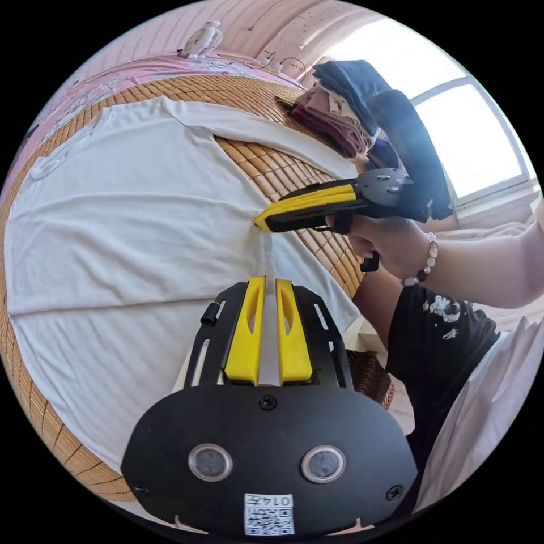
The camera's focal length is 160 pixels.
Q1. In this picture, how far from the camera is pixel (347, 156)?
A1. 445 millimetres

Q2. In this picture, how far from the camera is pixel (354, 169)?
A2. 466 millimetres

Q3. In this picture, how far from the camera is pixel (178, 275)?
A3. 169 millimetres

